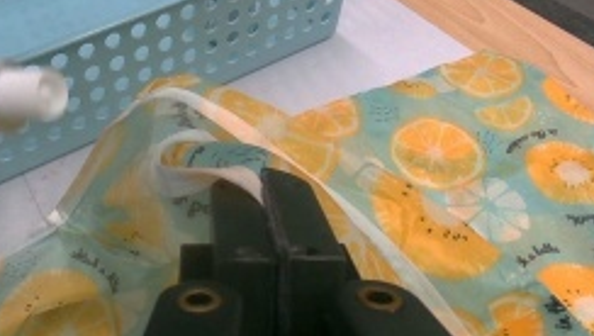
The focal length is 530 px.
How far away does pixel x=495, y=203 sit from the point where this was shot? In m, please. 0.299 metres
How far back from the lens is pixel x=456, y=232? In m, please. 0.278 metres
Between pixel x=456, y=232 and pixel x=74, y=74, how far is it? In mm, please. 209 millimetres
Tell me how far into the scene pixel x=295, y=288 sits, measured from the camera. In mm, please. 78 millimetres
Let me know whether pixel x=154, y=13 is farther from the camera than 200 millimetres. Yes
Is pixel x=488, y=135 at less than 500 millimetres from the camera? Yes
